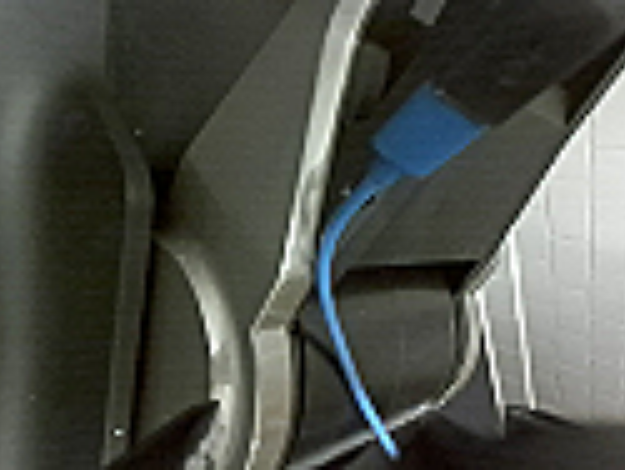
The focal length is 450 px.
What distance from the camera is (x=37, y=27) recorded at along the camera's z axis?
0.567ft

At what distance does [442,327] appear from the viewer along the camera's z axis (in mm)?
227

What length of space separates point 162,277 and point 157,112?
11.8cm

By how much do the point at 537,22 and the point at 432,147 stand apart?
0.030 meters

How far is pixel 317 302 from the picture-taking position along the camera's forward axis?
153mm

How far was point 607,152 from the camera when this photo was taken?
0.866m

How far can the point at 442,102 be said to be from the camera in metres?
0.096

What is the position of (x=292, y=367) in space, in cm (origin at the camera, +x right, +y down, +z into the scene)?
(-0.7, 4.5, 15.1)

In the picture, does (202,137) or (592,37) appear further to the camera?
(202,137)

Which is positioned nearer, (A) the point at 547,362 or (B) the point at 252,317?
(B) the point at 252,317

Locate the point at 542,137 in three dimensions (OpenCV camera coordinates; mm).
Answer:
(92, -39, 190)

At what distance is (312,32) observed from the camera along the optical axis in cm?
15.4

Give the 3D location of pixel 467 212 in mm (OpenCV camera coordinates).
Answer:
(63, -9, 191)

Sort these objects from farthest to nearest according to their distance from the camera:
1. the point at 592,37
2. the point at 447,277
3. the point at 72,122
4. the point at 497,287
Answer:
the point at 497,287, the point at 447,277, the point at 72,122, the point at 592,37

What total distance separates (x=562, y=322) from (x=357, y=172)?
4.126 ft

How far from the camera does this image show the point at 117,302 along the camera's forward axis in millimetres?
162

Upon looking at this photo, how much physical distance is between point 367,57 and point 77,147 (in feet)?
0.376

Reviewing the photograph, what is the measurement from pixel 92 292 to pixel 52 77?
0.090 meters

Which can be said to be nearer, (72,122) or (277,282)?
(277,282)

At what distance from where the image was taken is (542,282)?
1157 millimetres

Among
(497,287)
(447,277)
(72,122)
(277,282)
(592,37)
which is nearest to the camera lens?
(592,37)

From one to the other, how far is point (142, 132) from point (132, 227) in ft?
0.312

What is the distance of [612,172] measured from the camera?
0.883 meters
